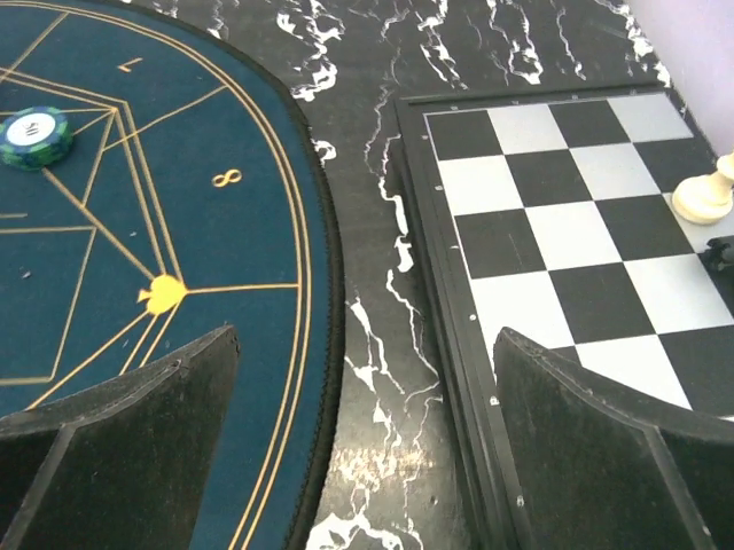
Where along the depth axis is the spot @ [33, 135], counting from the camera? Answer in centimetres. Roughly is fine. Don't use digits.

twenty-seven centimetres

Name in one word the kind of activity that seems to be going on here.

Gaming

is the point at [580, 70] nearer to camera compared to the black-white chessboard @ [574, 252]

nope

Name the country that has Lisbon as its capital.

Lisbon is the capital of Portugal.

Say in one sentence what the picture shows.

A gripper is positioned above a black marbled surface holding a round dark blue game mat with poker chips and a black-and-white checkered board.

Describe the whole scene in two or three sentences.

A round dark blue mat with gold lines and a stack of poker chips lies on the left of a black surface with white marble veins. On the right is a black-and-white checkered board with a white game piece and part of a black object near the edge of the view. Two dark gripper fingers reach in from the bottom of the image.

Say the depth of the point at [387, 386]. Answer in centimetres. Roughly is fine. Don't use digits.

twenty-one centimetres

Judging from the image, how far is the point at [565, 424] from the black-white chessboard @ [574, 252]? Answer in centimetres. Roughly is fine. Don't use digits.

thirteen centimetres

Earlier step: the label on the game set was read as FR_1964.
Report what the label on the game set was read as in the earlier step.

The label was read as FR_1964.

